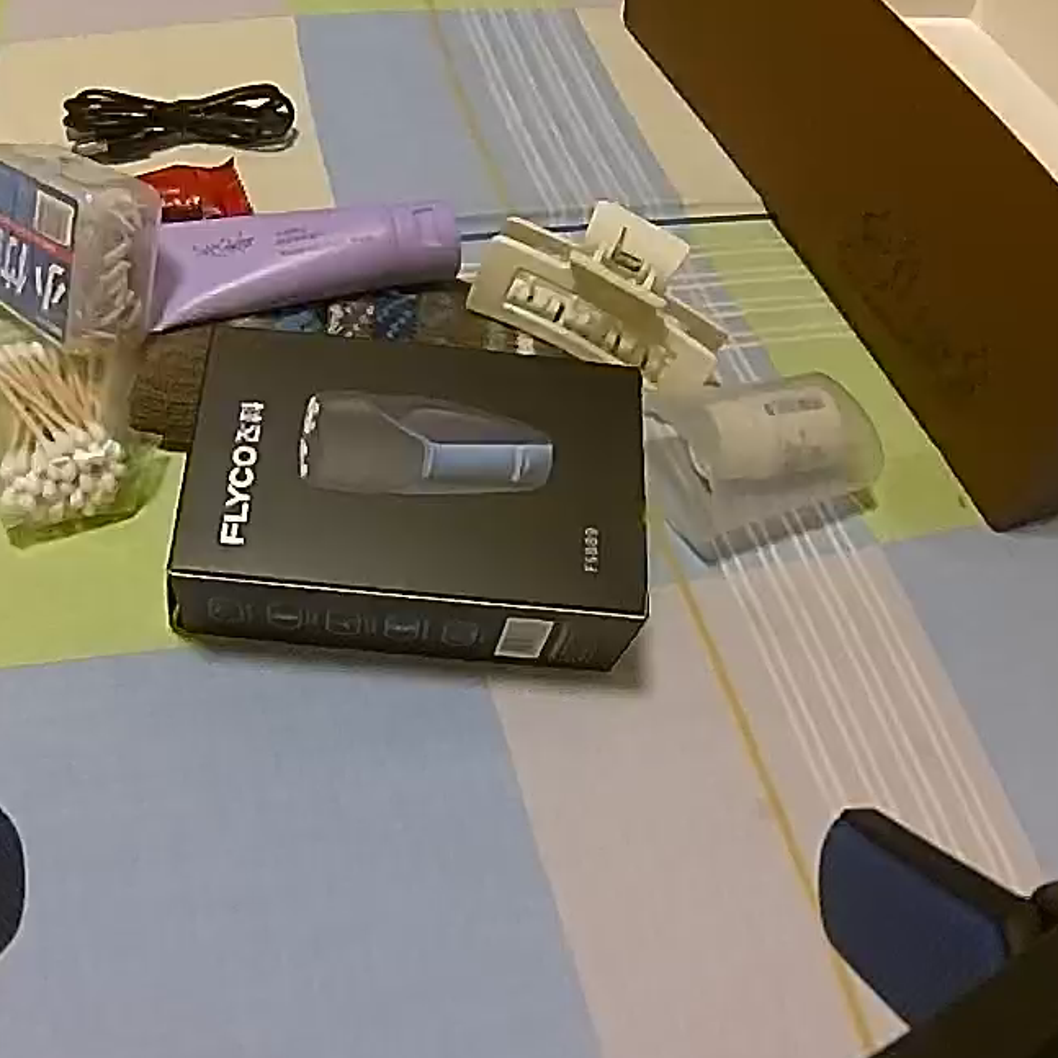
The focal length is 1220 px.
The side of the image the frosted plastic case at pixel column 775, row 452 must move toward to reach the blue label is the left.
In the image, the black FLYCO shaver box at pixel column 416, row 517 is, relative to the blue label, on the right.
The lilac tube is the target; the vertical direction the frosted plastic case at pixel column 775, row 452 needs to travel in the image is up.
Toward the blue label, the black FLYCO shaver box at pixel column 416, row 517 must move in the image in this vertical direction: up.
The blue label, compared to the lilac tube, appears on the left side in the image.
